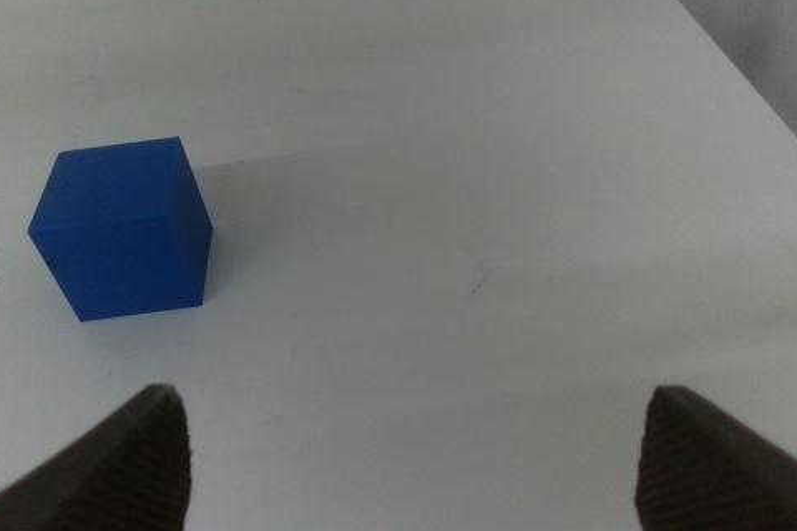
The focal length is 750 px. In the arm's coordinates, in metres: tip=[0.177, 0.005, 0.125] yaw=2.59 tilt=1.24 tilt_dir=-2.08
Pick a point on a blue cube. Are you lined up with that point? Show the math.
Blue cube: pixel (123, 229)
Spot straight below the gripper: below the image
Error right in the image ≈ -0.109 m
Error up in the image ≈ 0.143 m
Image right, in the arm's axes = (cos(yaw), sin(yaw)) = (cos(2.59), sin(2.59)) = (-0.852, 0.524)
Image up, in the arm's axes = (-sin(yaw), cos(yaw)) = (-0.524, -0.852)
Move = error right × image right + error up × image up = -0.109 × (-0.852, 0.524) + 0.143 × (-0.524, -0.852) = (0.018, -0.179) m
New position = tip + move = (0.177, 0.005) + (0.018, -0.179) = (0.195, -0.174) m
Distance to move = √(0.018² + (-0.179)²) = 0.180 m
Lined up (within 0.02 m)? 0.180 ≥ 0.02, so no
